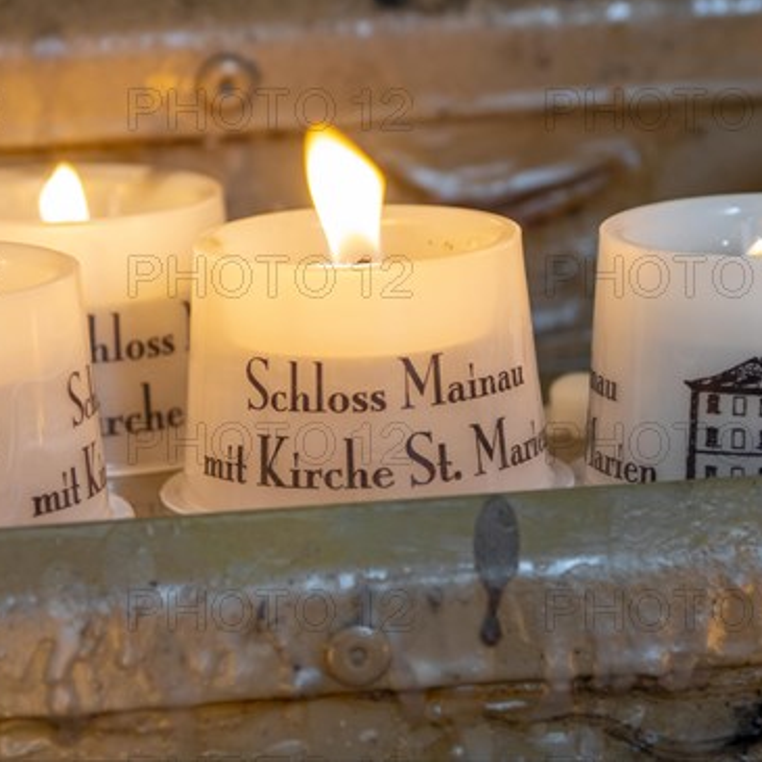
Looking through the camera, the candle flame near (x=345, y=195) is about 0.551 meters away.
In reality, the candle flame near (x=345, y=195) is 0.011 meters wide.
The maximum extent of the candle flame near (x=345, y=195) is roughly 0.023 meters.
